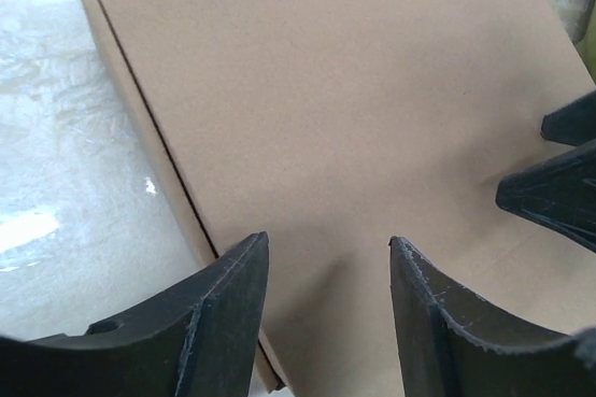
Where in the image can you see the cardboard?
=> (328,237)
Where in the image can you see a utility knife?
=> I can't tell, because I don't see any utility knife.
